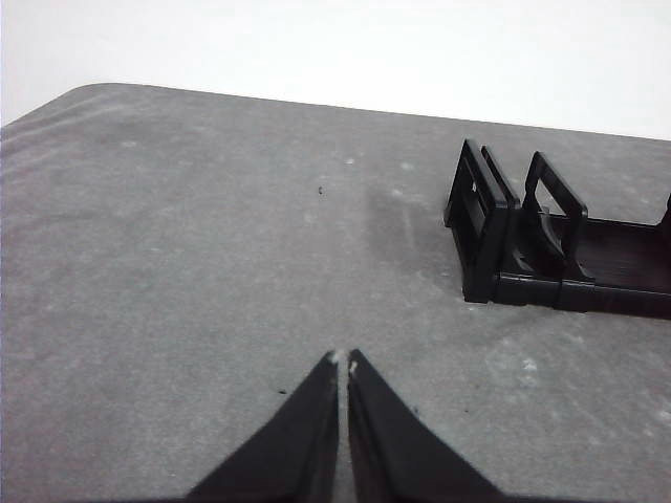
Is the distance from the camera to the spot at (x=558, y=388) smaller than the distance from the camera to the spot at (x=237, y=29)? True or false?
True

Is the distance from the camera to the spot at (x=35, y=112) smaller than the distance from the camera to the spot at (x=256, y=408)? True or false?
False

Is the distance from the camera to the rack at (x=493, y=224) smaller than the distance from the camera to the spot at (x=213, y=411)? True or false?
False

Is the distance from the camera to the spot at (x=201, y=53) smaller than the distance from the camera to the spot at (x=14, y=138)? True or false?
False

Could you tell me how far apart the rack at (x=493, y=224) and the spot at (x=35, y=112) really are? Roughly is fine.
About 22 inches

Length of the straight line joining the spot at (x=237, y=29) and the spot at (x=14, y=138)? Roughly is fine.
About 12 inches

